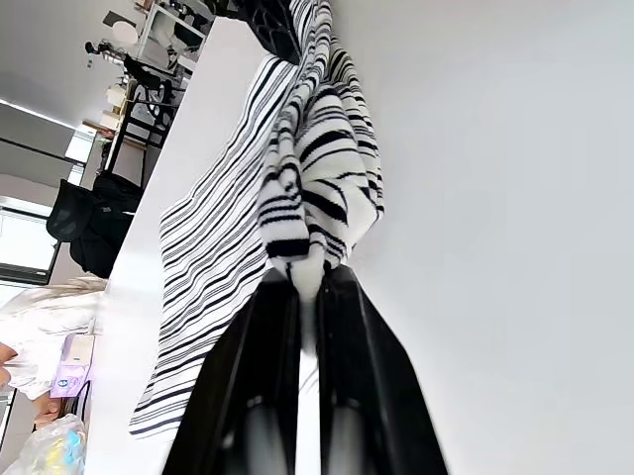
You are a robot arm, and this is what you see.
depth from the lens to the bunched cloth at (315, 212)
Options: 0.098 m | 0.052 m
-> 0.098 m
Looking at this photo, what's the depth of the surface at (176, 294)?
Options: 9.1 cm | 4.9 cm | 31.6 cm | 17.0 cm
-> 31.6 cm
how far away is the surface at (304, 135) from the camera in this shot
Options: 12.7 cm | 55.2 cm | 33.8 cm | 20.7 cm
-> 12.7 cm
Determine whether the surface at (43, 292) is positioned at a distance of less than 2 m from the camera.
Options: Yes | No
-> Yes
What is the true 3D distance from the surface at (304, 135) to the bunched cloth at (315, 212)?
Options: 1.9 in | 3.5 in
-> 1.9 in
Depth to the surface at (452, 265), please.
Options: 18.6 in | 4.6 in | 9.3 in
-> 4.6 in
